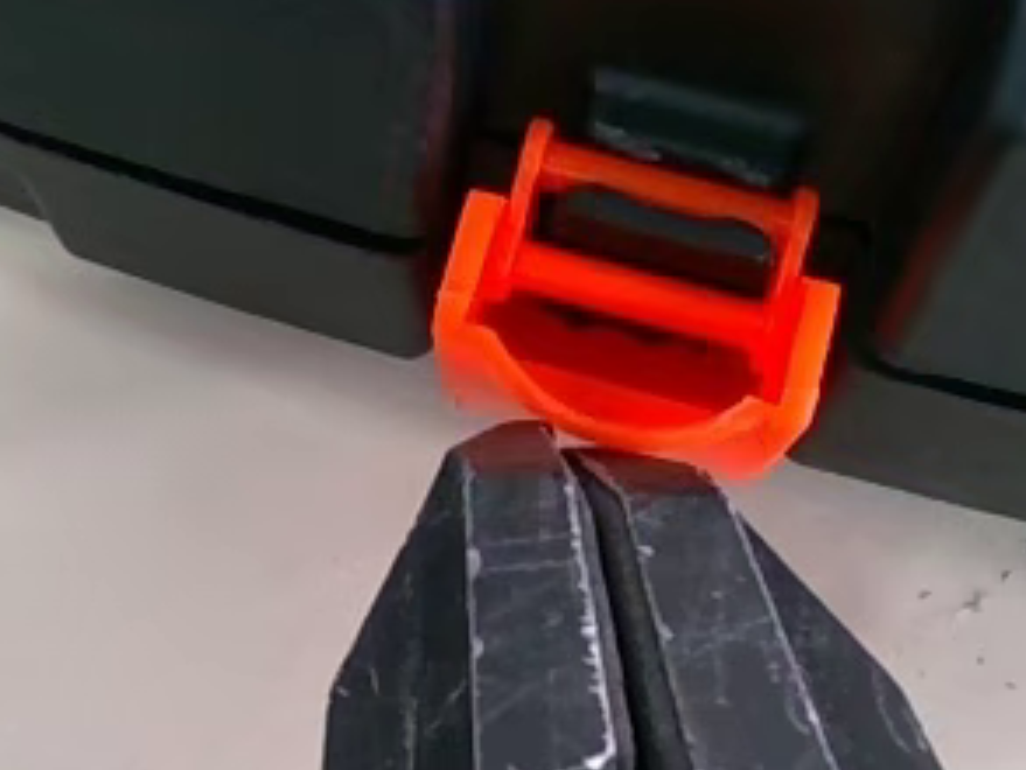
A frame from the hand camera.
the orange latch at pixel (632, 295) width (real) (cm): 3
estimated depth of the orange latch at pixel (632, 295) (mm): 99
